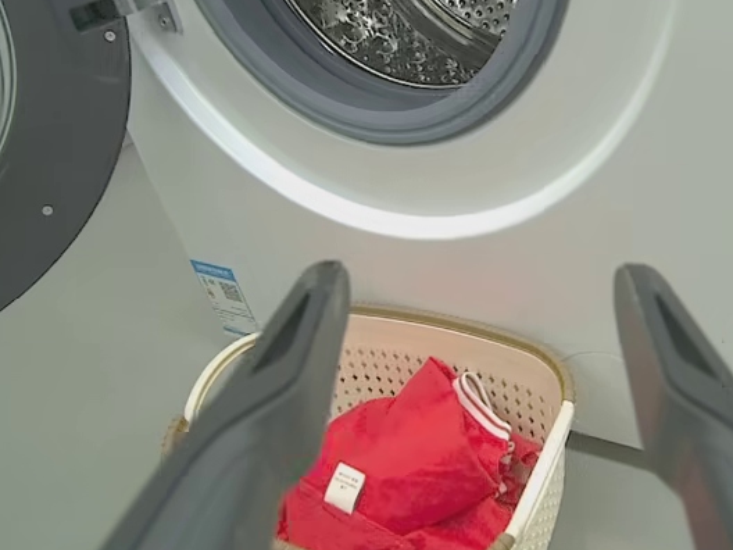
So how far away from us is the red clothes near (400, 486) in this picture? Use centimeters. Just the number. -> 55.6
Please report the distance between the lens and point (102, 129). Use centimeters. Just the number. -> 60.4
Tell me: point (580, 47) or point (0, 122), which is nearer the camera? -> point (580, 47)
Is point (399, 86) less than 80 cm away from where the picture was taken? Write 1 for yes and 0 for no. -> 1
depth of point (407, 493)
Use centimeters. Just the number. -> 55.4
How far is point (568, 247) from me, looking through this camera? Use centimeters. Just the number. -> 49.8
In this photo, does point (22, 122) lie less than 20 cm from the point the shot was taken from? Write 1 for yes and 0 for no. -> 0
